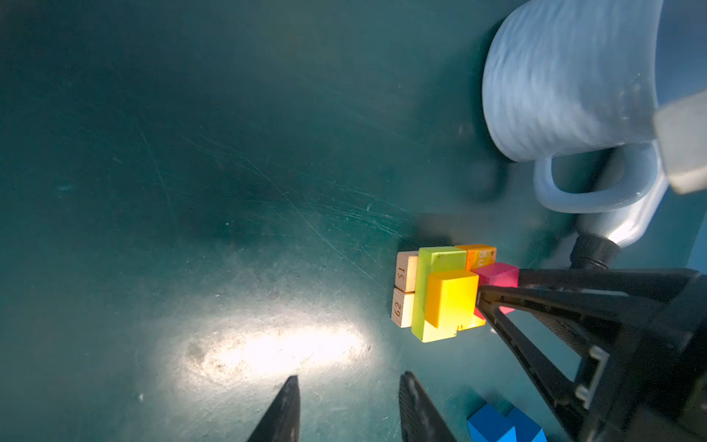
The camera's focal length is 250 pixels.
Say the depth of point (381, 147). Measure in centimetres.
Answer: About 16.1 cm
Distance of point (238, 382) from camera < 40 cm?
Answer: Yes
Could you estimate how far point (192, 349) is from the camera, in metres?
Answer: About 0.141 m
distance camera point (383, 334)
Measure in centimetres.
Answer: About 19.1 cm
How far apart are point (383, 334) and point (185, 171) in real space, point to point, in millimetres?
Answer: About 162 mm
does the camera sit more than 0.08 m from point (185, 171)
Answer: Yes
